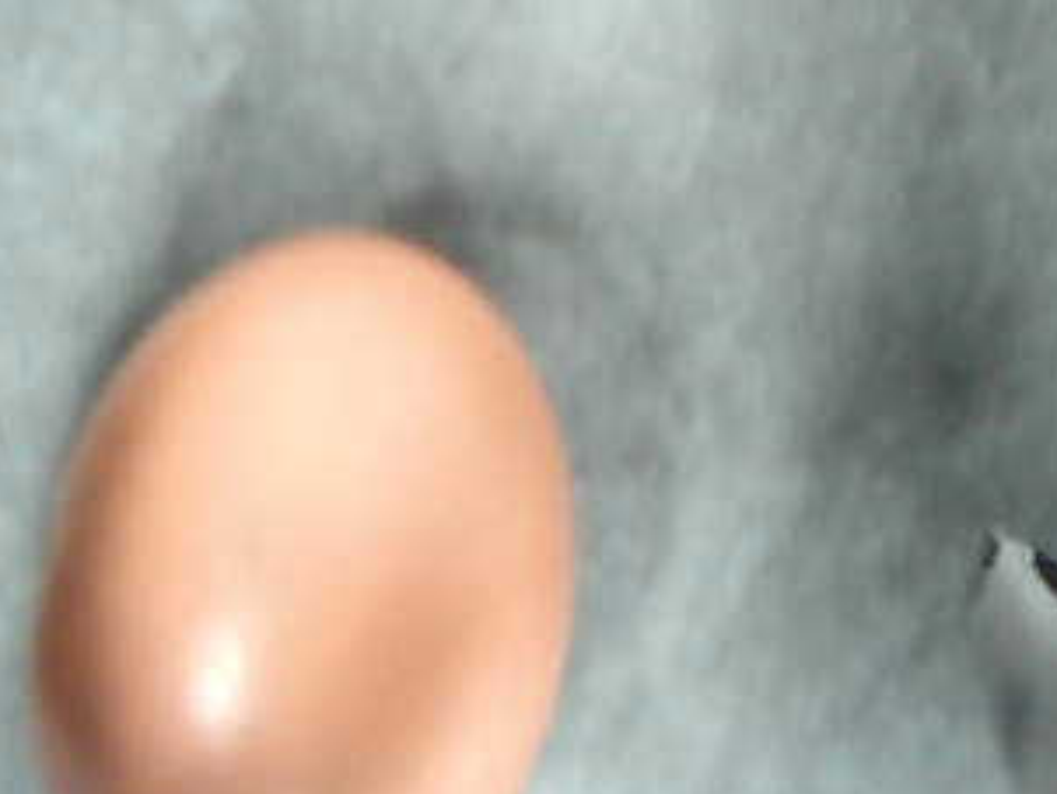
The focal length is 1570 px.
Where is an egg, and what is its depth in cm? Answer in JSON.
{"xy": [302, 641], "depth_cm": 11.9}
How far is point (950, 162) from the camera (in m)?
0.149
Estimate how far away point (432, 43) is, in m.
0.154
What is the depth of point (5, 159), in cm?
15.7
